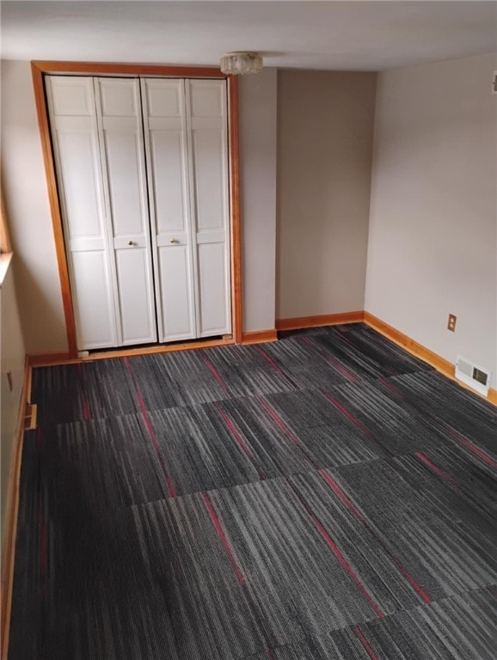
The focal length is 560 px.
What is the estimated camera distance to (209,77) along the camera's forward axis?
3.88 m

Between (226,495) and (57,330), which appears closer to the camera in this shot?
(226,495)

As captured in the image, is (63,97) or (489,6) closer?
(489,6)

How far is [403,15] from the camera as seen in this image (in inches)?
83.1

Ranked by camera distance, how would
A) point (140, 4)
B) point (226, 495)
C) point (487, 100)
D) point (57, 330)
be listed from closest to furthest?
point (140, 4) → point (226, 495) → point (487, 100) → point (57, 330)

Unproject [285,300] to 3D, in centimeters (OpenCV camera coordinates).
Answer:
(31, -25, 474)

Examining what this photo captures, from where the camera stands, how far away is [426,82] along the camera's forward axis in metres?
3.83

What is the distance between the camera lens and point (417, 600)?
6.70 feet

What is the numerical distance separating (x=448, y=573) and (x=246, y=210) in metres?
2.86

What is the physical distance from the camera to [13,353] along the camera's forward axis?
127 inches

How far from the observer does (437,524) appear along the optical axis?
2424 mm

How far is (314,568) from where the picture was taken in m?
2.18

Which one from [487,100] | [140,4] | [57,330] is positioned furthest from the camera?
[57,330]

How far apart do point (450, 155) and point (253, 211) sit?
4.69 ft

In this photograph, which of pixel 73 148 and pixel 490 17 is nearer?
pixel 490 17

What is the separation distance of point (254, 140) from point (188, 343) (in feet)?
5.34

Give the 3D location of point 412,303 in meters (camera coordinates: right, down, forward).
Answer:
(1.26, -0.20, 4.28)

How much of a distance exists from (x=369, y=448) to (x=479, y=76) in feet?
7.52

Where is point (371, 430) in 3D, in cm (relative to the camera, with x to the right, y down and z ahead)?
(70, 58, 320)

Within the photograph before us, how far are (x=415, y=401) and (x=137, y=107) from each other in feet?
8.86

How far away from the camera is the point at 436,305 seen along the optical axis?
3.98 m

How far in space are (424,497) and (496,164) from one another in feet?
6.48

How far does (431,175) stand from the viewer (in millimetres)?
3895
